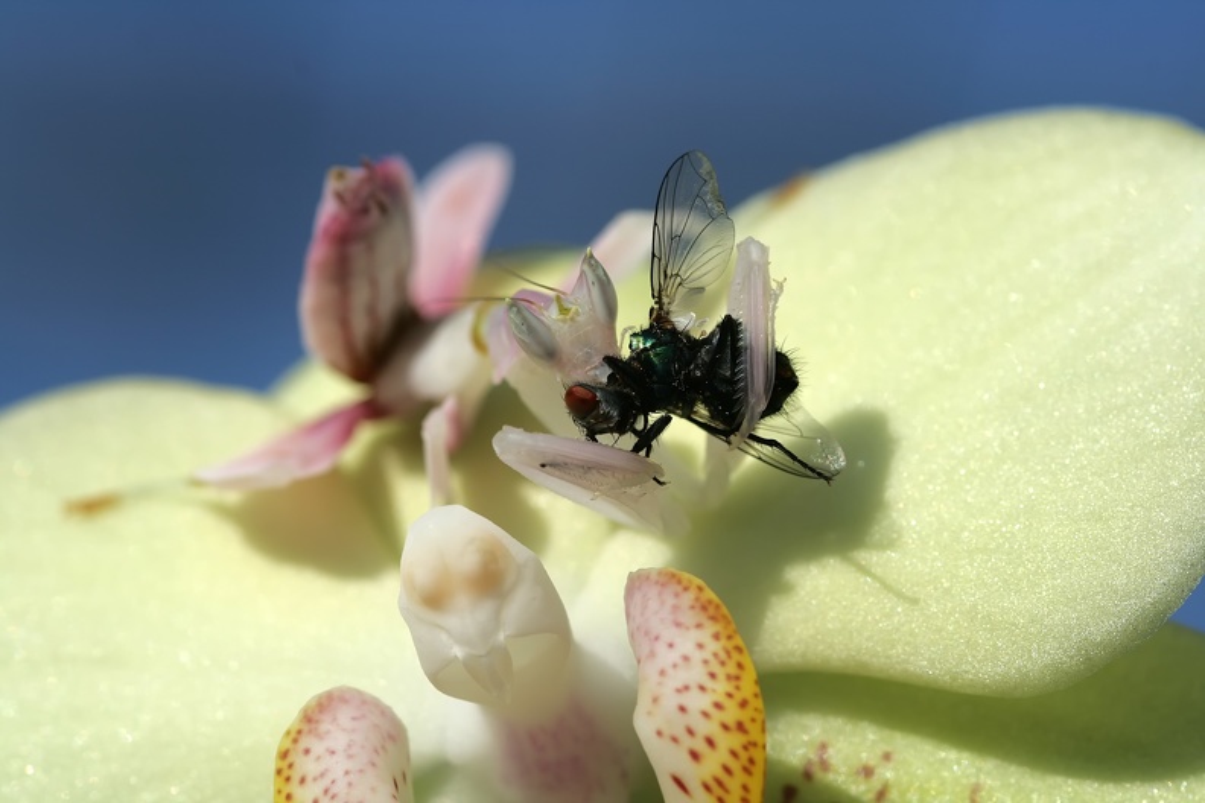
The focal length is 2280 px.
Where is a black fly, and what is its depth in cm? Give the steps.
Position in the image: (705, 361)
Edge pixels: (671, 166), (723, 440)
Apparent size = √((723 − 671)² + (440 − 166)²) = 279 px
Real size ≈ 1.1 cm
Distance = focal length × real size ÷ apparent size = 2280 × 1.1 ÷ 279 = 9.0 cm
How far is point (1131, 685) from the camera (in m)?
0.093
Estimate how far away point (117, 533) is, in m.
0.105
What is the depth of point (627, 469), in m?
0.085
